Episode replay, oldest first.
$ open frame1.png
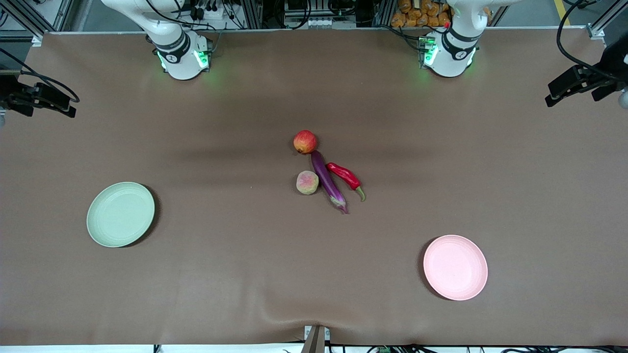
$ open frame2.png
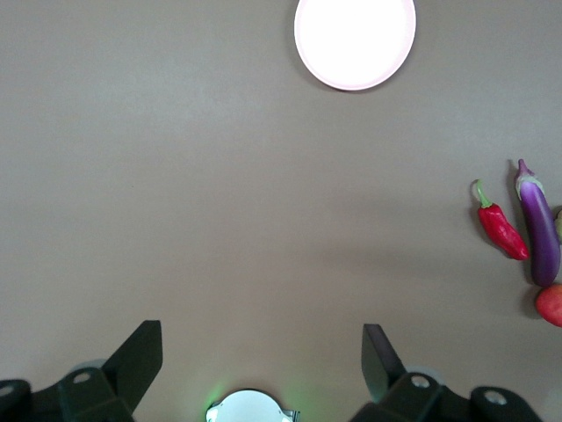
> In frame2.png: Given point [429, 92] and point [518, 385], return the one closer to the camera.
Point [429, 92] is in front.
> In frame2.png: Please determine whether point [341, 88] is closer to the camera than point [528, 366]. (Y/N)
Y
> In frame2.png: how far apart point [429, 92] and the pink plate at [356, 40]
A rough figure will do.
16cm or so.
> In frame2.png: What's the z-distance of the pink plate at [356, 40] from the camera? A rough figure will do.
Approximately 57cm.
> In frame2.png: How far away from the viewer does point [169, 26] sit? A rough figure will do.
59cm or so.
